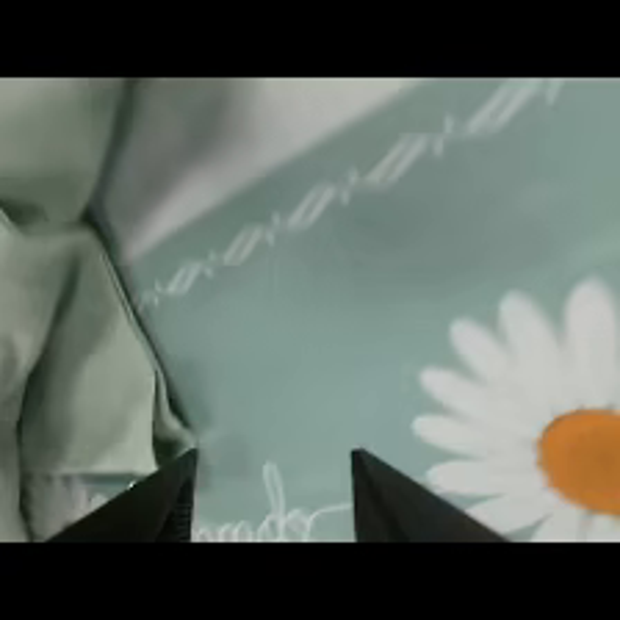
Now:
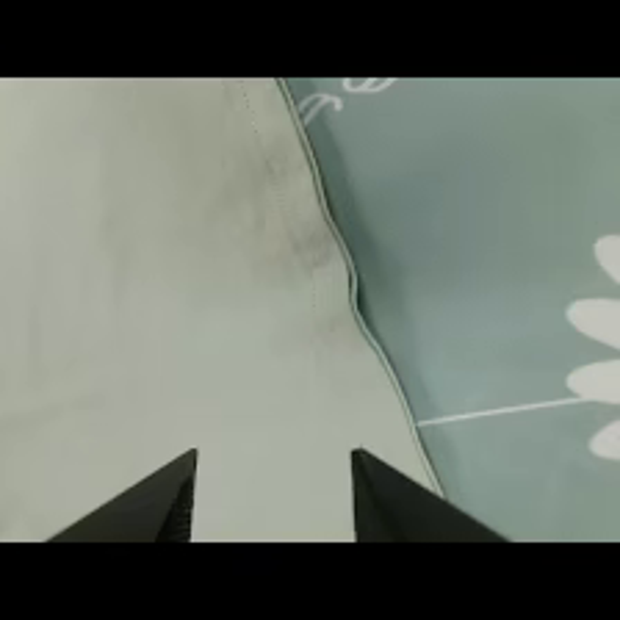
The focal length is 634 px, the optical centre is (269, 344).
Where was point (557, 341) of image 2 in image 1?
[415, 448]
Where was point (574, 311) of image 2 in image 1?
[421, 425]
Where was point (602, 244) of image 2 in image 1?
[429, 377]
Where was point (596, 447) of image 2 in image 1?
hidden
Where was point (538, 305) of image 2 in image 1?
[395, 421]
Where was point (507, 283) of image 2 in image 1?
[371, 405]
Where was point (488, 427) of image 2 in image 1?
hidden
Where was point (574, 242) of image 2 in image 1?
[410, 375]
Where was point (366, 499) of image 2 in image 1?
on the gripper
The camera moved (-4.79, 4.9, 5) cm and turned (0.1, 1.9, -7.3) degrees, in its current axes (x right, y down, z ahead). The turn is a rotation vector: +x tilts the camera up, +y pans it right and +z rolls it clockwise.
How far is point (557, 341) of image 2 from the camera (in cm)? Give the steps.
In image 1: (415, 448)
Lens distortion: small
Corrected for the turn = (415, 448) rotated by (-0.1, -1.9, 7.3) degrees = (379, 465)
Shift in x = 379 − 557 = -178 px
Pixels from centre = 379 − 269 = 110 px
Depth = (focal length × move right − pixels from centre × move ahead) / shift = (634 × (-4.79) − 110 × 5) / (-178) = (-3036.86 − 550) / (-178) = -3586.86 / (-178) = 20.2 cm
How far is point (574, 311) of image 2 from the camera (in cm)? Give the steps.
In image 1: (421, 425)
Lens distortion: small
Corrected for the turn = (421, 425) rotated by (-0.1, -1.9, 7.3) degrees = (388, 443)
Shift in x = 388 − 574 = -186 px
Pixels from centre = 388 − 269 = 119 px
Depth = (focal length × move right − pixels from centre × move ahead) / shift = (634 × (-4.79) − 119 × 5) / (-186) = (-3036.86 − 595) / (-186) = -3631.86 / (-186) = 19.5 cm
